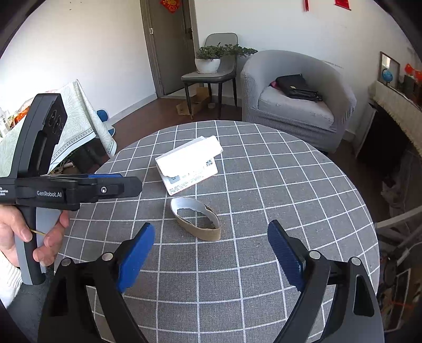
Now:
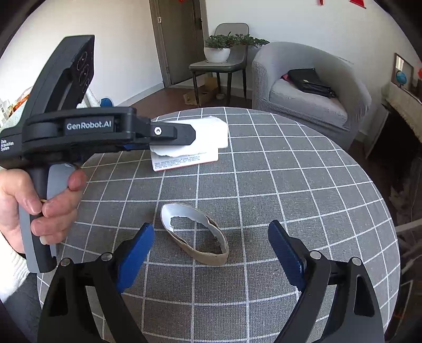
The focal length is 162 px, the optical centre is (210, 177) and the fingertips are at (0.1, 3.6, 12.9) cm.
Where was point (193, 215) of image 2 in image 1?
[194, 206]
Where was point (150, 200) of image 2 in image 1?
[159, 198]
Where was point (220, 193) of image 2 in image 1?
[213, 189]
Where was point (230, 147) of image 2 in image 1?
[220, 155]
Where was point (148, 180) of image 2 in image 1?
[156, 183]
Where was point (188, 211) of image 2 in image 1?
[191, 202]
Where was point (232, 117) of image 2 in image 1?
[222, 129]
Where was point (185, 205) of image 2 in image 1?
[188, 198]
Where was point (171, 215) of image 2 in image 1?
[177, 208]
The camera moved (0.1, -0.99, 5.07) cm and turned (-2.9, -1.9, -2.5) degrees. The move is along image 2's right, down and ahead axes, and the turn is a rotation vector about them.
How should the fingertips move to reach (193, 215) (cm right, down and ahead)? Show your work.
Match in image 1: (194, 206)
Lens distortion: small
With the camera's turn undone = (194, 206) rotated by (2.9, 1.9, 2.5) degrees = (198, 197)
Parallax in y = 197 - 215 = -18 px
Pixels from centre = 197 - 177 = 20 px
Depth = (focal length * move down - pixels from centre * move ahead) / parallax = (162 * (-0.99) - 20 * 5.07) / (-18) = (-160.38 - 101.4) / (-18) = -261.78 / (-18) = 14.5 cm
Right of the camera = (x - centre x) * depth / focal length = (193 - 210) * 14.5 / 162 = -1.5 cm
Down from the camera = (y - centre y) * depth / focal length = (215 - 177) * 14.5 / 162 = 3.4 cm
Offset = (right, down, depth) - fingertips = (-1.5, 3.4, 14.5) - (0.1, 3.6, 12.9) = (-1.6, -0.2, 1.6) cm
Between the fingers? no
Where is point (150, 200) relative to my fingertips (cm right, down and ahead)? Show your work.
Match in image 1: (159, 198)
Lens distortion: too large to triangulate
Depth by eye ~ 16.0 cm
Right of the camera ~ -6.3 cm
Down from the camera ~ 2.4 cm
Offset = (right, down, depth) - fingertips = (-6.3, 2.4, 16.0) - (0.1, 3.6, 12.9) = (-6.4, -1.2, 3.1) cm
Between the fingers? no
